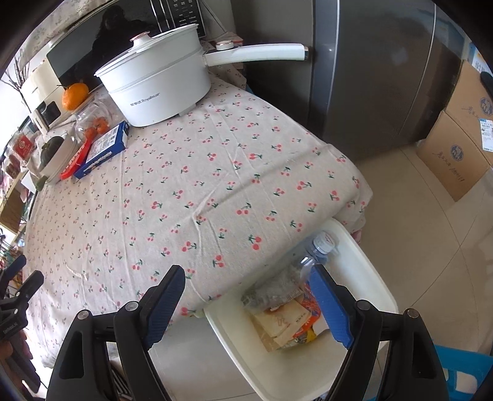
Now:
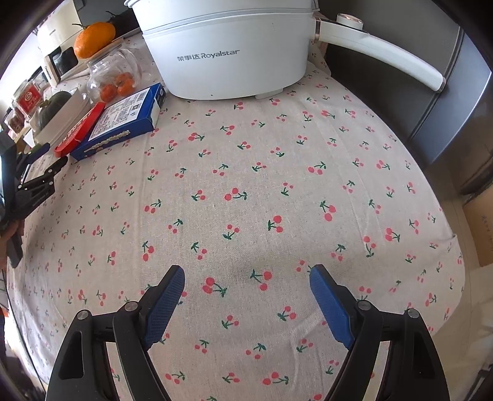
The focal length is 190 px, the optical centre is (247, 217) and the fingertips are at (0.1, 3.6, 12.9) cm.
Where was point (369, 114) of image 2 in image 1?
[251, 99]
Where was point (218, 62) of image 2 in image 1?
[151, 102]
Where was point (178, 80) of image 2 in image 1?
[134, 116]
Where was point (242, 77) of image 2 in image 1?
[167, 105]
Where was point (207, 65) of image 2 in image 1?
[147, 104]
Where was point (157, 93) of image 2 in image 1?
[124, 127]
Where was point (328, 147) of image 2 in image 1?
[216, 128]
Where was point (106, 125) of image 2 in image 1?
[96, 151]
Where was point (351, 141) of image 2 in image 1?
[232, 119]
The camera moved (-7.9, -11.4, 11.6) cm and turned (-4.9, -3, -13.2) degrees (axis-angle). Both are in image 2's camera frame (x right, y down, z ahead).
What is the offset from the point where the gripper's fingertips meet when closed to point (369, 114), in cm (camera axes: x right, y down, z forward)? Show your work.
In image 1: (251, 99)
Lens distortion: too large to triangulate
Estimated depth ≈ 18.4 cm
Right of the camera ≈ 16.0 cm
Down from the camera ≈ -13.5 cm
From the fingertips = (right, down, depth) - fingertips = (16.0, -13.5, 18.4) - (0.1, 3.6, 12.9) = (15.9, -17.1, 5.5) cm
Between the fingers? no
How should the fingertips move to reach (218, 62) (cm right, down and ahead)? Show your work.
In image 1: (151, 102)
Lens distortion: too large to triangulate
Estimated depth ≈ 14.1 cm
Right of the camera ≈ -2.9 cm
Down from the camera ≈ -15.3 cm
From the fingertips = (right, down, depth) - fingertips = (-2.9, -15.3, 14.1) - (0.1, 3.6, 12.9) = (-3.0, -18.9, 1.2) cm
Between the fingers? no
